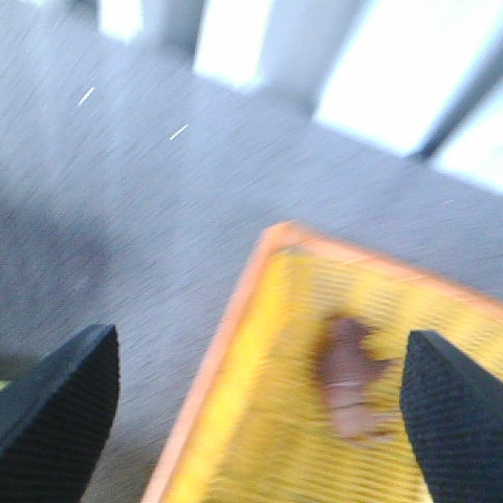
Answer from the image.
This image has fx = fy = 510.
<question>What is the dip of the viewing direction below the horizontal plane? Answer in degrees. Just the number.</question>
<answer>62</answer>
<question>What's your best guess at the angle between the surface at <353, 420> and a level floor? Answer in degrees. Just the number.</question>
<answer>35</answer>
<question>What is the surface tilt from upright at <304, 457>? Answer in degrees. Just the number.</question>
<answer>85</answer>
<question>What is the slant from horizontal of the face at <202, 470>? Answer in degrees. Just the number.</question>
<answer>68</answer>
